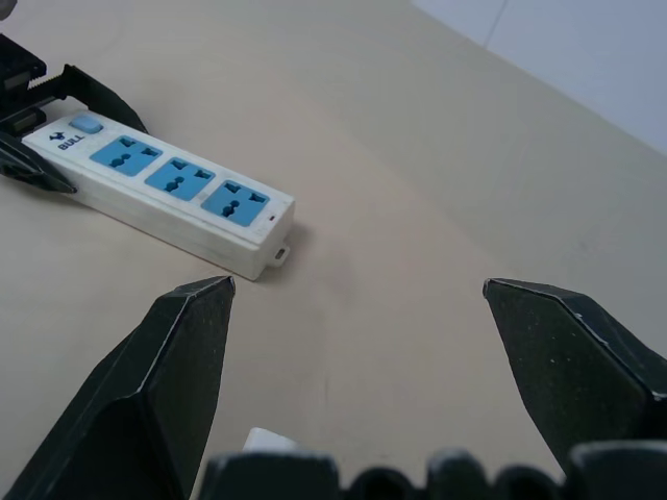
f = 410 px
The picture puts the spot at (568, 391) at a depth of 7 cm.
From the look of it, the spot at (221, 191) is 26 cm from the camera.
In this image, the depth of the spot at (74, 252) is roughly 25 cm.
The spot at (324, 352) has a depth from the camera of 24 cm.
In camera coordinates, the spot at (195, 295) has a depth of 8 cm.
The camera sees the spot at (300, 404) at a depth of 21 cm.
